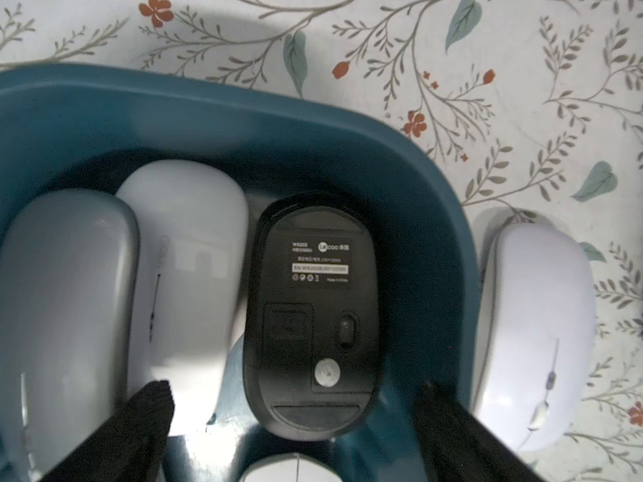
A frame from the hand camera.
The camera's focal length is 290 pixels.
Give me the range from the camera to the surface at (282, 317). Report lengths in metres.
0.114m
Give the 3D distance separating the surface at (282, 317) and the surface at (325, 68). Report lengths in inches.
4.5in
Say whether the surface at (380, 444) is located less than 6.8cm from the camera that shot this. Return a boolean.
false
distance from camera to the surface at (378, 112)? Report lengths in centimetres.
15.1cm
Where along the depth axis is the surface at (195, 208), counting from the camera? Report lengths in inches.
4.2in
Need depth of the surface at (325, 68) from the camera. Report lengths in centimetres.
14.4cm
